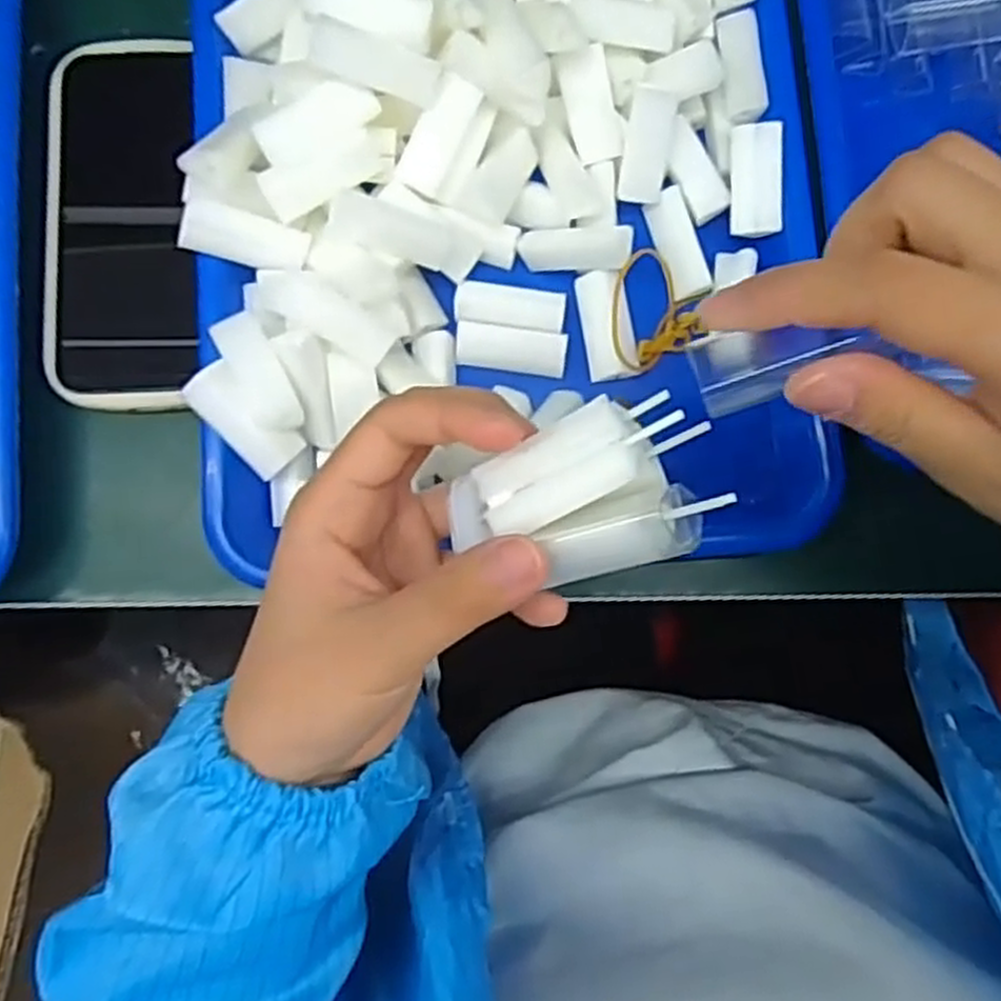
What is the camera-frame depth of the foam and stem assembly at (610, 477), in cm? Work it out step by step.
Opposite edges: (447, 516), (711, 428)
Actual size across the view ~ 7.6 cm
Size in pixels = sqrt((711 - 447)**2 + (516 - 428)**2) = 278 px
Focal length ~ 840 px
Depth = focal length * actual size / size in pixels = 840 * 7.6 / 278 = 23.0 cm
